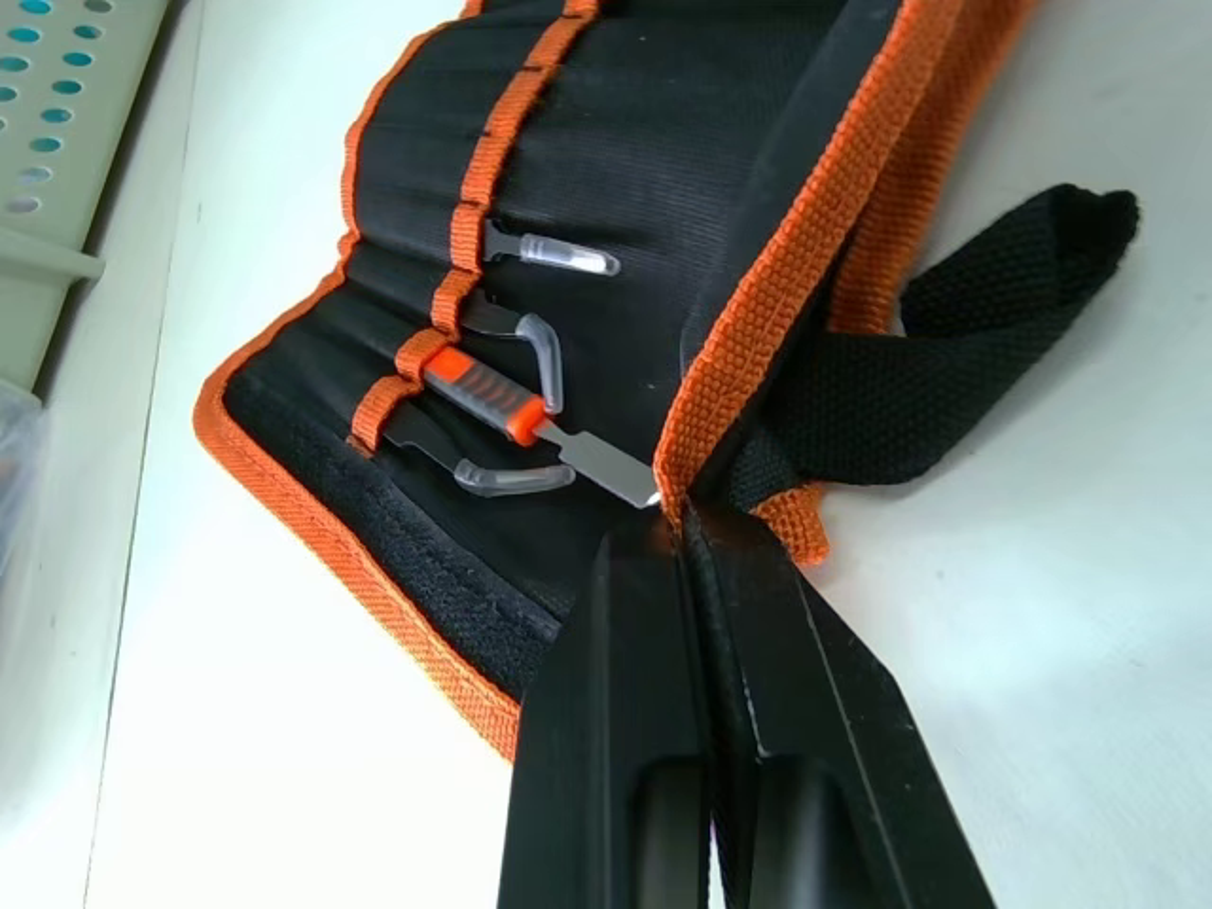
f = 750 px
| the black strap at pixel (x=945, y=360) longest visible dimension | 5.7 cm |
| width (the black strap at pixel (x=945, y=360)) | 2.0 cm |
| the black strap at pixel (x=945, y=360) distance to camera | 9.7 cm |
